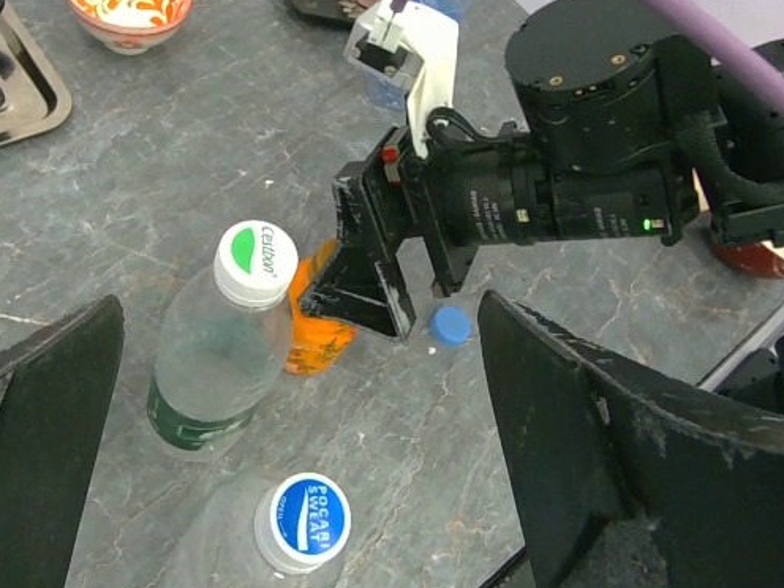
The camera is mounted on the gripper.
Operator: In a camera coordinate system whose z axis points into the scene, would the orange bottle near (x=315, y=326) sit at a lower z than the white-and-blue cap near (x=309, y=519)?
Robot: no
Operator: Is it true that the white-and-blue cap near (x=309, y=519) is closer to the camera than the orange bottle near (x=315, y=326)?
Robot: yes
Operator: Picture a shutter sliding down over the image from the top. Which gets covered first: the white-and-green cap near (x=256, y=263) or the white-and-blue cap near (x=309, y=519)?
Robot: the white-and-green cap
